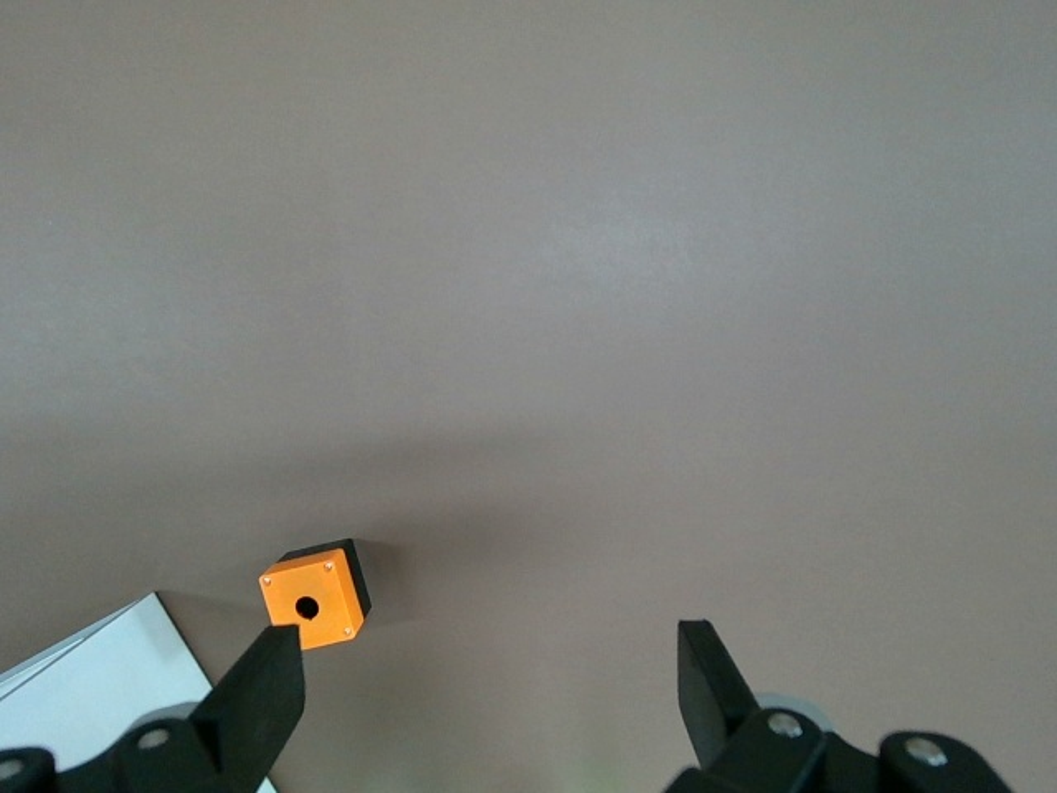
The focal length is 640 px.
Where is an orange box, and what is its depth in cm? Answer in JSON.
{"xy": [314, 590], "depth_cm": 58.2}
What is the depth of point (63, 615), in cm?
65.0
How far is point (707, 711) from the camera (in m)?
0.124
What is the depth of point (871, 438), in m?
0.621
